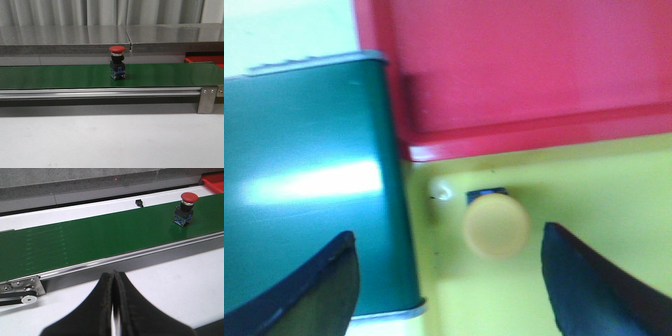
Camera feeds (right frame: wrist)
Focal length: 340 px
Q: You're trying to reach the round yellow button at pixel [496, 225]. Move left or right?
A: Right
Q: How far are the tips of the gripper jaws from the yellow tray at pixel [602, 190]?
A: 188 millimeters
